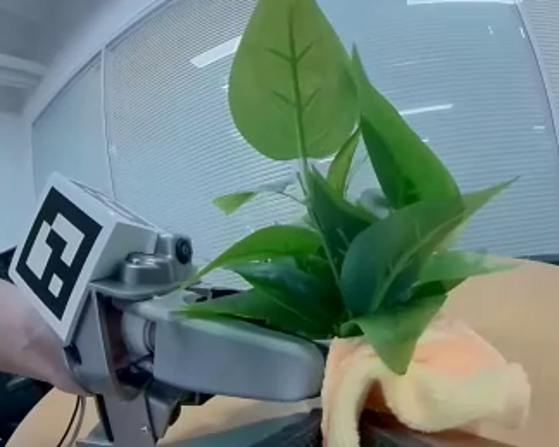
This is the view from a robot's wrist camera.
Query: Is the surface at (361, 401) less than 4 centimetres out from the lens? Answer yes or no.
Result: no
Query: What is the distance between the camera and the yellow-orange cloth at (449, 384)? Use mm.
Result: approx. 71 millimetres
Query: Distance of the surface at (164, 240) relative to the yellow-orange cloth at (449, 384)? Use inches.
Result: approx. 6.9 inches
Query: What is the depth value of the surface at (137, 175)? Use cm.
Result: approx. 147.2 centimetres
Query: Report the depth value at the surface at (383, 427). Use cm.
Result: approx. 7.3 centimetres
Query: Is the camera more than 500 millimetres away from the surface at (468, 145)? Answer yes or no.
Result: yes
